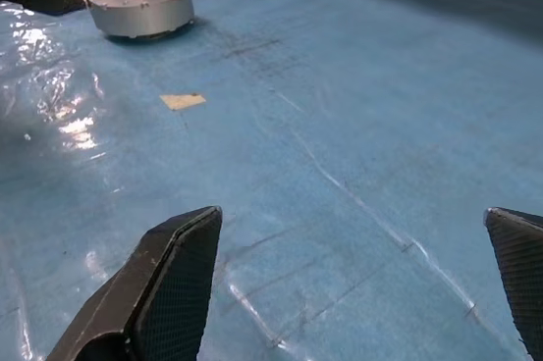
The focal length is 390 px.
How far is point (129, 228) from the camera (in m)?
0.188
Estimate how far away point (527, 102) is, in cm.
26.4
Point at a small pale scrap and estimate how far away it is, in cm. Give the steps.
Location: (175, 102)
Edges: (164, 102), (205, 100)
Size in the image = sqrt((205 - 164)^2 + (102 - 100)^2) = 41 px
Actual size ≈ 2.9 cm
Distance = focal length * actual size / size in the image = 390 * 2.9 / 41 = 27.6 cm
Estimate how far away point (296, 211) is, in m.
0.193
